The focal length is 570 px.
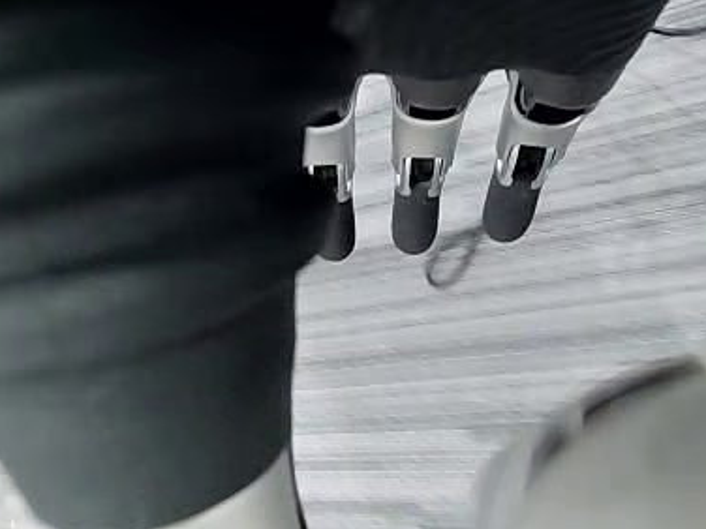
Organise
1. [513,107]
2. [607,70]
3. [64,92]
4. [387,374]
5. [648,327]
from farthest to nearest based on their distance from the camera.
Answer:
[387,374] → [648,327] → [513,107] → [607,70] → [64,92]

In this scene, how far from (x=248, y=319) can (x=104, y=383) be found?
1.5 cm

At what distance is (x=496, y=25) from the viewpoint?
0.076 meters

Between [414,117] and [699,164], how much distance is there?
18.21 inches

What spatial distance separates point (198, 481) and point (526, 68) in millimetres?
77

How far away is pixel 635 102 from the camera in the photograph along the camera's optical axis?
540 mm

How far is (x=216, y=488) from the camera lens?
0.205 feet

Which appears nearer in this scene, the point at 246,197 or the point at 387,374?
the point at 246,197

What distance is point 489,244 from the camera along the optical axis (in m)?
0.579

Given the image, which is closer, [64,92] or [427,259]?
[64,92]

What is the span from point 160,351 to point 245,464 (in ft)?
0.056

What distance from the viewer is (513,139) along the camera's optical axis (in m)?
0.147

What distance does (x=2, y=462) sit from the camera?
6.1 centimetres

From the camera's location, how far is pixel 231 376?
61 mm

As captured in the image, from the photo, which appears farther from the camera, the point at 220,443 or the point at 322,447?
the point at 322,447

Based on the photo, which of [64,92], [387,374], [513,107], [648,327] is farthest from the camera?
[387,374]

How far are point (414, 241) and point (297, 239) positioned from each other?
0.137 m

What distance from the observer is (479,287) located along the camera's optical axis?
57.4cm

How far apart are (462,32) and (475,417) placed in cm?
51.6

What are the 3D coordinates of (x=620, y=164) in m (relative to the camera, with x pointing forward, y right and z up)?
(0.534, 0.251, 0.093)

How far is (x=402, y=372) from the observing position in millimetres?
594

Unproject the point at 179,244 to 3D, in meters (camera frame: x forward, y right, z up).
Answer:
(0.054, -0.016, 0.002)

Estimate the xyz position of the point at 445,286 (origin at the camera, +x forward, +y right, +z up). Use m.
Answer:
(0.592, 0.098, -0.023)
